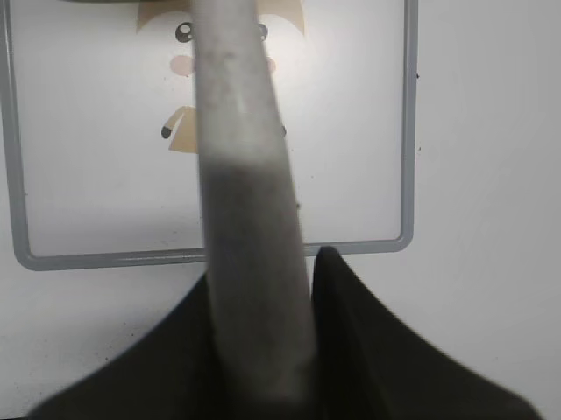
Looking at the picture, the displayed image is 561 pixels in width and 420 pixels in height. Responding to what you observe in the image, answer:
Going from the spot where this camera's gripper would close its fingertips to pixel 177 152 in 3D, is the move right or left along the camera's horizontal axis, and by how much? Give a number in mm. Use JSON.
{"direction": "left", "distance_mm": 56}

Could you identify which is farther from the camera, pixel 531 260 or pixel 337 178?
pixel 531 260

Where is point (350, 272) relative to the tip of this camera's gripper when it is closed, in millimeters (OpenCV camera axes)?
(17, -7, -20)

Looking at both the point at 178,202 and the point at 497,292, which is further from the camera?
the point at 497,292

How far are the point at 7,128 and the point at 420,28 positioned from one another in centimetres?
23.0

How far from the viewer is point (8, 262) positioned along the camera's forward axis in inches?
9.41

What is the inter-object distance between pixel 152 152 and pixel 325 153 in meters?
0.096

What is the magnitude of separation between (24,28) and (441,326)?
291mm

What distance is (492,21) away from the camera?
9.80 inches

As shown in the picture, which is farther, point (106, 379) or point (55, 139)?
point (55, 139)

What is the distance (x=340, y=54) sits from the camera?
239 millimetres

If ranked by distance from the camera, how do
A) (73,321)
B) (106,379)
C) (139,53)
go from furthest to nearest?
(73,321), (139,53), (106,379)

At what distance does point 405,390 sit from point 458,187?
22.3 cm

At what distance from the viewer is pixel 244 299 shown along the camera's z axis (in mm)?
76

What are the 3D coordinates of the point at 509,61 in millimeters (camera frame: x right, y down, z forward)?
(133, -77, 253)

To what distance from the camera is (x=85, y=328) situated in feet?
0.817

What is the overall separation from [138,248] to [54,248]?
44 mm

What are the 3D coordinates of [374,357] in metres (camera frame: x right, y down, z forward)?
(0.015, 0.026, 0.070)

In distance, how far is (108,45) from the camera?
22.5 centimetres

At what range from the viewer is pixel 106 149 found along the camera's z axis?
232 millimetres

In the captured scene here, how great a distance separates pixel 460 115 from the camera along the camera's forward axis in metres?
0.255

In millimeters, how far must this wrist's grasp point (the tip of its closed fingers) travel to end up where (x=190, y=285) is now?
145

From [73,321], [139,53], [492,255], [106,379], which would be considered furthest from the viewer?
[492,255]

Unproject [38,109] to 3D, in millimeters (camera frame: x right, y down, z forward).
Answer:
(-127, -44, 226)

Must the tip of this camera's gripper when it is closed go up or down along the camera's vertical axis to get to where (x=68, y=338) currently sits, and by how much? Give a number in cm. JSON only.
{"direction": "down", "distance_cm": 5.8}

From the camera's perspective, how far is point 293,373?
7.7cm

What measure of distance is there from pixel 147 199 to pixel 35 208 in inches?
2.29
